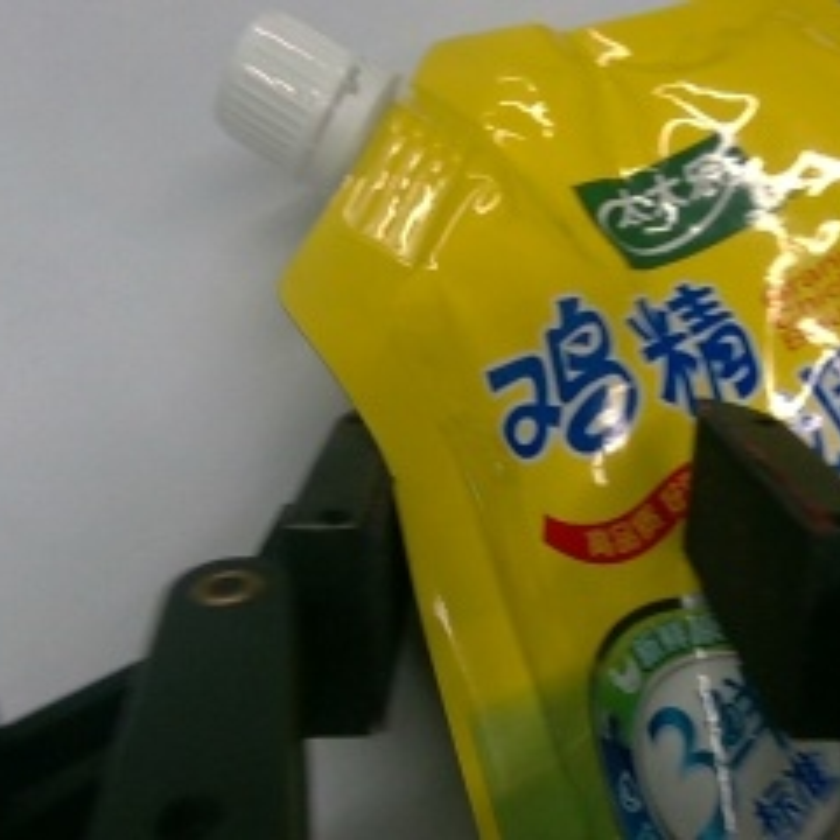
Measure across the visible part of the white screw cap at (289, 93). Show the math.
Physical span ≈ 2.2 cm
Edges: (231, 58), (363, 138)
Span in pixels = √((363 - 231)² + (138 - 58)²) = 154 px
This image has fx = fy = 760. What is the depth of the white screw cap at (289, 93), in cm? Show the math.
Depth = focal length × physical span / span in pixels = 760 × 2.2 / 154 = 10.9 cm
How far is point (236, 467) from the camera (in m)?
0.114
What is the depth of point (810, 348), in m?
0.119
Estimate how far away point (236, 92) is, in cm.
11.3
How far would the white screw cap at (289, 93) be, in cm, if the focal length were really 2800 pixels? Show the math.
Depth = focal length × physical span / span in pixels = 2800 × 2.2 / 154 = 40.0 cm
